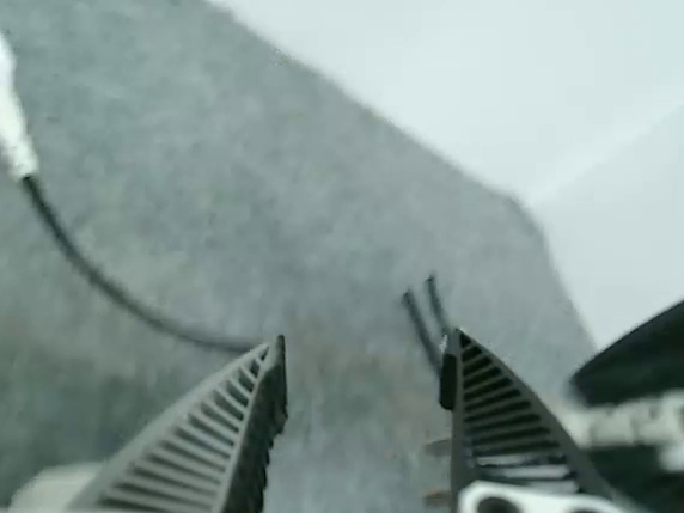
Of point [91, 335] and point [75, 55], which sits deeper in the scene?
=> point [75, 55]
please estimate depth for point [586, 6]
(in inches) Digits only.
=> 17.5
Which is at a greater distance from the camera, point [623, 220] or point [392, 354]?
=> point [623, 220]
